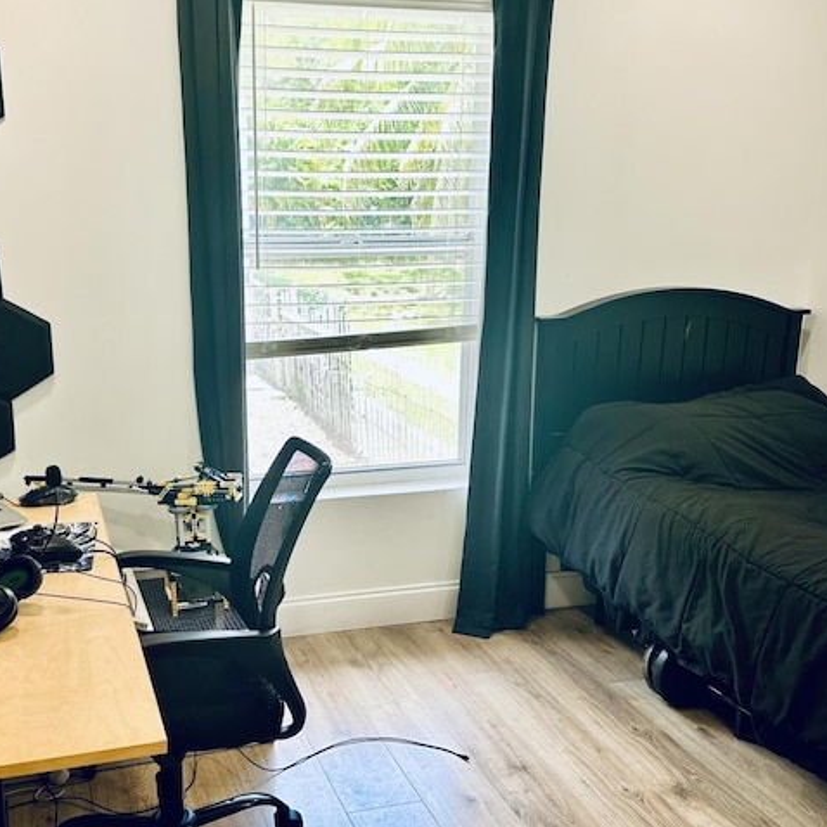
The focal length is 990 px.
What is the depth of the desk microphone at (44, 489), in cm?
274.8
